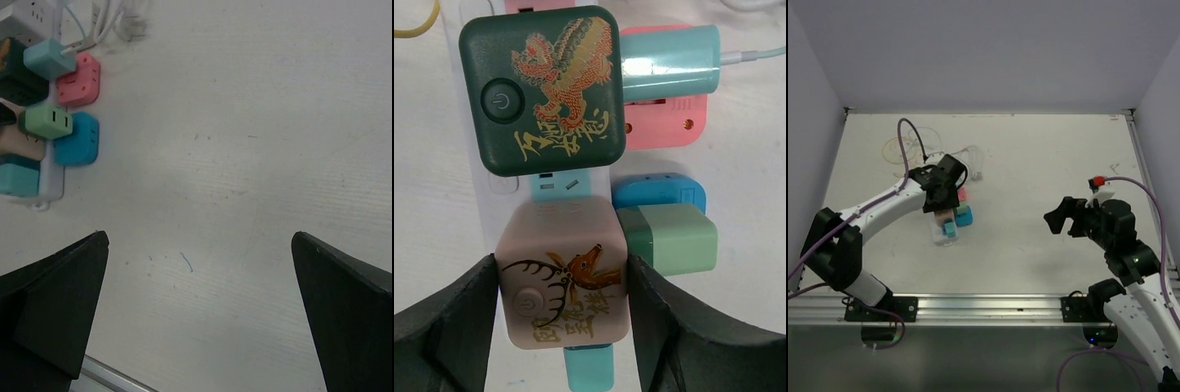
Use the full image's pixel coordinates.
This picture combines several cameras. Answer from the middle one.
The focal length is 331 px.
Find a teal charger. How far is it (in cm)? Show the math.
Pixel: (668, 63)
Endpoints: (667, 30), (674, 95)
Size in the image = sqrt((674 - 667)**2 + (95 - 30)**2) = 65 px
Physical size ~ 2.9 cm
Distance = focal length * physical size / size in the image = 331 * 2.9 / 65 = 14.8 cm
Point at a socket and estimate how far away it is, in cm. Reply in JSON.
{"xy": [502, 196], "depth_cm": 21.9}
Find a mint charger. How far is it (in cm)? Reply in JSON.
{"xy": [668, 238], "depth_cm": 15.6}
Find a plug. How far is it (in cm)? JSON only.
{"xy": [562, 276], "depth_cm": 13.0}
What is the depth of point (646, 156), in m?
0.214
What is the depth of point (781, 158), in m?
0.217
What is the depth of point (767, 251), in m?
0.237
